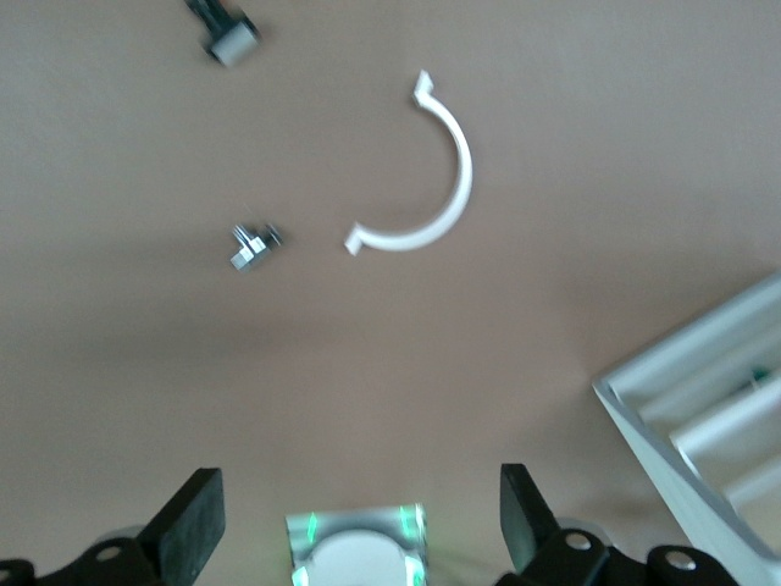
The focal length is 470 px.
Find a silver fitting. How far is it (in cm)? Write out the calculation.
Location: (256, 243)
Edge pixels: (237, 226), (263, 258)
Span in pixels = √((263 − 237)² + (258 − 226)²) = 41 px
Physical span ≈ 4.2 cm
Depth = focal length × physical span ÷ span in pixels = 470 × 4.2 ÷ 41 = 48.1 cm
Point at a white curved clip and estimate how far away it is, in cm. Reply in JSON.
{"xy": [413, 238], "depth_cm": 52.0}
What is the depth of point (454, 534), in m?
0.68
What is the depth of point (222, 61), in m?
0.46
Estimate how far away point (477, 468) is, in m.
0.64
